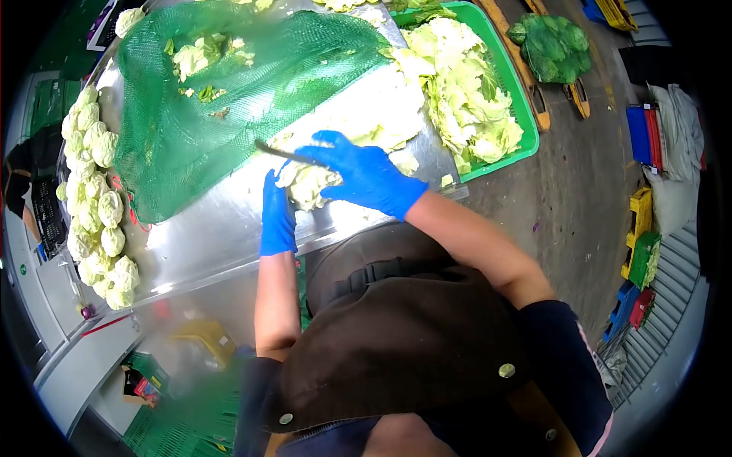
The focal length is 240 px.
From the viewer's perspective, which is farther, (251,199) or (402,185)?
(251,199)

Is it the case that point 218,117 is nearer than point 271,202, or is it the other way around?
point 271,202

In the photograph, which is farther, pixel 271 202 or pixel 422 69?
pixel 422 69

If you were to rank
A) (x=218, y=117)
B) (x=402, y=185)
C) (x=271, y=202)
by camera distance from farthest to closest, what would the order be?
1. (x=218, y=117)
2. (x=271, y=202)
3. (x=402, y=185)

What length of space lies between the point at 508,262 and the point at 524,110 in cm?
66.3

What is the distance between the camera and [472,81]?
43.3 cm

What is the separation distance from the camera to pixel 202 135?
0.396 meters

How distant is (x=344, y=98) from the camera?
0.429 metres

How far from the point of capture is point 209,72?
376 mm

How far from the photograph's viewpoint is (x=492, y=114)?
0.467 metres

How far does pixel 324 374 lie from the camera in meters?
0.182

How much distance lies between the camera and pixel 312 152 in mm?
313

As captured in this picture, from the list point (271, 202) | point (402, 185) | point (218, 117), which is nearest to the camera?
point (402, 185)

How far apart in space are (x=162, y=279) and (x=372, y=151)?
2.767 feet

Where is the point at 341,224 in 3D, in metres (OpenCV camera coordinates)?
(-0.035, 0.002, 0.495)

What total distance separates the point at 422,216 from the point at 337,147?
145 mm

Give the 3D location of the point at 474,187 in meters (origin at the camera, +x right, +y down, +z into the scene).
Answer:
(0.648, -0.203, 1.190)

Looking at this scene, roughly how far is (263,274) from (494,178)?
50.77 inches

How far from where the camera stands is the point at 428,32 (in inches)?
21.34

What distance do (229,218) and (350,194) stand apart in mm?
360

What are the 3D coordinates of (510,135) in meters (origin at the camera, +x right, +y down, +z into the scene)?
(0.477, -0.275, 0.586)

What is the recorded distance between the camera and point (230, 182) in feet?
1.570

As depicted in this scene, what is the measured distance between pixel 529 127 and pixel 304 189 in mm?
768
